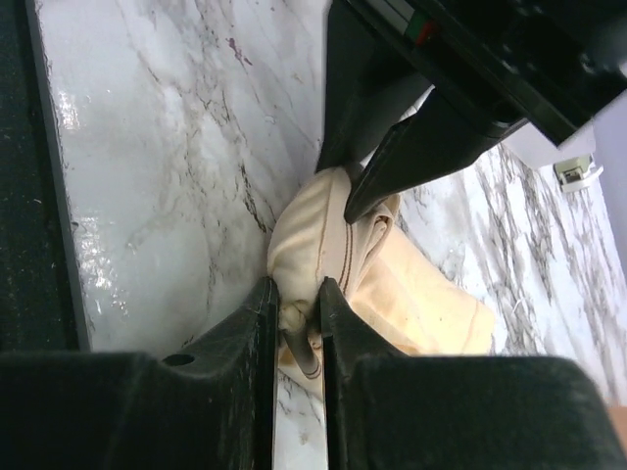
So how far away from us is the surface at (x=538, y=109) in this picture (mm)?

Looks like 88 millimetres.

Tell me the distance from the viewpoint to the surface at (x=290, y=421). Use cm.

I'd say 15.7 centimetres.

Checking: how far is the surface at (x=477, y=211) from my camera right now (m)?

Estimated at 0.300 metres.

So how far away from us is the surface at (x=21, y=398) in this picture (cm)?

The camera is 3.1 centimetres from the surface at (x=21, y=398).

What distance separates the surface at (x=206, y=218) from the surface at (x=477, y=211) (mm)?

They're about 227 millimetres apart.

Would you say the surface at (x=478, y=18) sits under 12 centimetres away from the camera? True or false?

true

